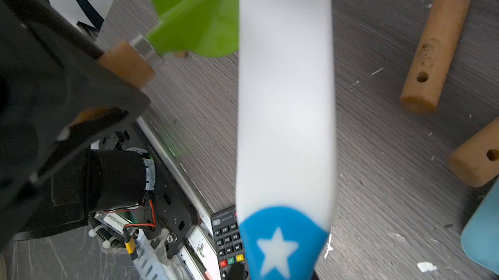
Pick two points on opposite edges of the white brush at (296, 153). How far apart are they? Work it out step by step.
Actual size ~ 3.3 cm
Edges: (237, 153), (336, 153)
Size in pixels = 336 - 237 = 99 px
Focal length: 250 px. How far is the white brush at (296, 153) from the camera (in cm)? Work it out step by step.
Depth = focal length * actual size / size in pixels = 250 * 3.3 / 99 = 8.3 cm
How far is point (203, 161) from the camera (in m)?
0.287
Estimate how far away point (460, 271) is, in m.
0.169
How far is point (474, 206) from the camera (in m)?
0.168
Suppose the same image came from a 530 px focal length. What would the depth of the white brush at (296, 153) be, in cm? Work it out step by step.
Depth = focal length * actual size / size in pixels = 530 * 3.3 / 99 = 17.7 cm
